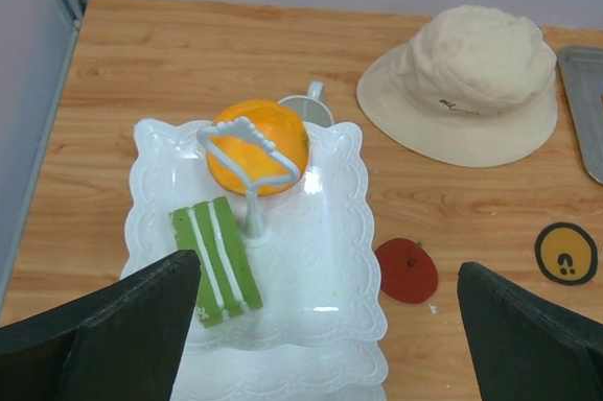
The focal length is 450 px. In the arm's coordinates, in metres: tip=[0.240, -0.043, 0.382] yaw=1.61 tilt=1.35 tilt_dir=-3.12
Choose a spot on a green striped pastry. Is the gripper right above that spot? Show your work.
Green striped pastry: pixel (206, 228)
Where the gripper would land: (310, 337)
Error right in the image ≈ -0.061 m
Error up in the image ≈ 0.050 m
Image right, in the arm's axes = (cos(yaw), sin(yaw)) = (cos(1.61), sin(1.61)) = (-0.039, 0.999)
Image up, in the arm's axes = (-sin(yaw), cos(yaw)) = (-0.999, -0.039)
Move = error right × image right + error up × image up = -0.061 × (-0.039, 0.999) + 0.050 × (-0.999, -0.039) = (-0.048, -0.063) m
New position = tip + move = (0.240, -0.043) + (-0.048, -0.063) = (0.192, -0.106) m
Length of the move = √((-0.048)² + (-0.063)²) = 0.079 m
Lined up (within 0.02 m)? 0.079 ≥ 0.02, so no
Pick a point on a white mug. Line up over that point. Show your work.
White mug: pixel (307, 104)
Where the gripper would land: (310, 337)
Error right in the image ≈ -0.008 m
Error up in the image ≈ 0.302 m
Image right, in the arm's axes = (cos(yaw), sin(yaw)) = (cos(1.61), sin(1.61)) = (-0.039, 0.999)
Image up, in the arm's axes = (-sin(yaw), cos(yaw)) = (-0.999, -0.039)
Move = error right × image right + error up × image up = -0.008 × (-0.039, 0.999) + 0.302 × (-0.999, -0.039) = (-0.301, -0.020) m
New position = tip + move = (0.240, -0.043) + (-0.301, -0.020) = (-0.061, -0.063) m
Length of the move = √((-0.301)² + (-0.020)²) = 0.302 m
Already lined up (within 0.02 m)? 0.302 ≥ 0.02, so no
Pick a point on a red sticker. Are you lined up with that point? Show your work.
Red sticker: pixel (409, 274)
Where the gripper would land: (310, 337)
Error right in the image ≈ 0.126 m
Error up in the image ≈ 0.130 m
Image right, in the arm's axes = (cos(yaw), sin(yaw)) = (cos(1.61), sin(1.61)) = (-0.039, 0.999)
Image up, in the arm's axes = (-sin(yaw), cos(yaw)) = (-0.999, -0.039)
Move = error right × image right + error up × image up = 0.126 × (-0.039, 0.999) + 0.130 × (-0.999, -0.039) = (-0.135, 0.121) m
New position = tip + move = (0.240, -0.043) + (-0.135, 0.121) = (0.105, 0.078) m
Length of the move = √((-0.135)² + 0.121²) = 0.181 m
Lined up (within 0.02 m)? 0.181 ≥ 0.02, so no
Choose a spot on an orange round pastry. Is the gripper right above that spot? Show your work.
Orange round pastry: pixel (277, 122)
Where the gripper would land: (310, 337)
Error right in the image ≈ -0.027 m
Error up in the image ≈ 0.119 m
Image right, in the arm's axes = (cos(yaw), sin(yaw)) = (cos(1.61), sin(1.61)) = (-0.039, 0.999)
Image up, in the arm's axes = (-sin(yaw), cos(yaw)) = (-0.999, -0.039)
Move = error right × image right + error up × image up = -0.027 × (-0.039, 0.999) + 0.119 × (-0.999, -0.039) = (-0.118, -0.032) m
New position = tip + move = (0.240, -0.043) + (-0.118, -0.032) = (0.122, -0.075) m
Length of the move = √((-0.118)² + (-0.032)²) = 0.122 m
Lined up (within 0.02 m)? 0.122 ≥ 0.02, so no
